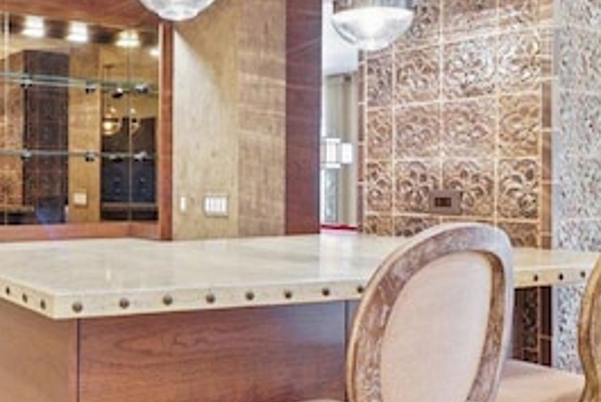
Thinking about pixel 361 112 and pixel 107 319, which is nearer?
pixel 107 319

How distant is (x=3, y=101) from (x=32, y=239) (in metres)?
0.79

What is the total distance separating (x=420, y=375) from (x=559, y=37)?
157 centimetres

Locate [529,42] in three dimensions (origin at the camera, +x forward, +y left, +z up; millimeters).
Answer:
(2589, -730, 533)

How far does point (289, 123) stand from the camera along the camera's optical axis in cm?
414

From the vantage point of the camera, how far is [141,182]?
421 cm

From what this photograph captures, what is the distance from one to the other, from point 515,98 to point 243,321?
135 centimetres

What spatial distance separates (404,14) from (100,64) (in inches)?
87.7

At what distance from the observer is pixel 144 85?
4218 millimetres

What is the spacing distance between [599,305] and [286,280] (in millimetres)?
712

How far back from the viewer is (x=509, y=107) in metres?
2.66

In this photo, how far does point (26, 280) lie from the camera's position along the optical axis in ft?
4.65

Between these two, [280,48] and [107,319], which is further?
[280,48]

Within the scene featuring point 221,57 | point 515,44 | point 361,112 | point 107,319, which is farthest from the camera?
point 221,57

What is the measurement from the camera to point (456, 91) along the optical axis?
9.24 feet

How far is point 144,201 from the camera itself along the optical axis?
165 inches

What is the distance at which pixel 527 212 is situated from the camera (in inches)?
103

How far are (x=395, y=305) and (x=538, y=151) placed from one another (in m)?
1.44

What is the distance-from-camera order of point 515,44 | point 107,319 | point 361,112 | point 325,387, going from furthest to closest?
point 361,112
point 515,44
point 325,387
point 107,319

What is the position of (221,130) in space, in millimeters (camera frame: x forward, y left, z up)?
(3950, 443, 388)

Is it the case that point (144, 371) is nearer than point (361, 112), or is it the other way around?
point (144, 371)

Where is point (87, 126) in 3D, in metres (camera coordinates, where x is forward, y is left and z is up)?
(4.14, 1.27, 0.45)

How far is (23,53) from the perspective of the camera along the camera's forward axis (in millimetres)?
3850
